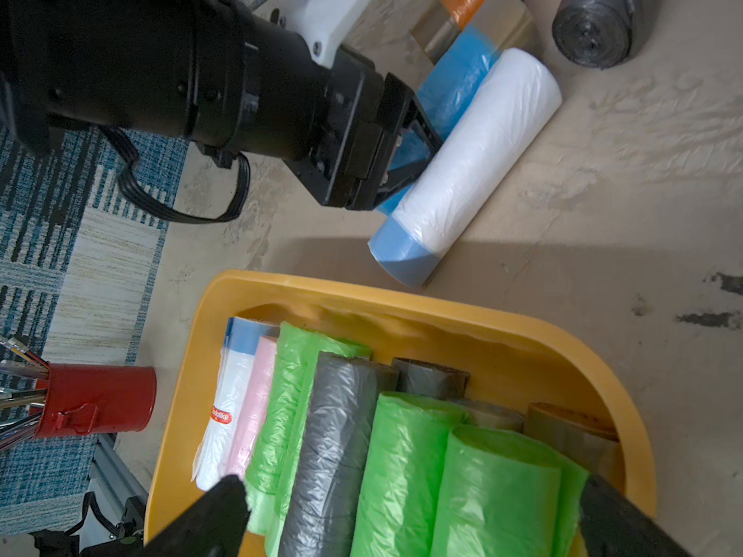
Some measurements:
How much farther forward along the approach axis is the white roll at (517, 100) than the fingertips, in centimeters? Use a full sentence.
The axial distance from the jaws to the white roll at (517, 100) is 16.9 cm.

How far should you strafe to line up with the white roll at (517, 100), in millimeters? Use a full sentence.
In the left-right direction, the white roll at (517, 100) is displaced from the claw by 61 mm right.

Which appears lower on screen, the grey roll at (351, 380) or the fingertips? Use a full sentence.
In the shot, the fingertips appear lower than the grey roll at (351, 380).

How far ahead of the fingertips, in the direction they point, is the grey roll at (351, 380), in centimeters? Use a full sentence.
The grey roll at (351, 380) lies ahead of the gripper tips, along the gripper axis, by 7.8 cm.

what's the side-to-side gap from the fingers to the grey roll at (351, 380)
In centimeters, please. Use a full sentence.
To line the gripper up with the grey roll at (351, 380), it needs to move 3.2 cm left.

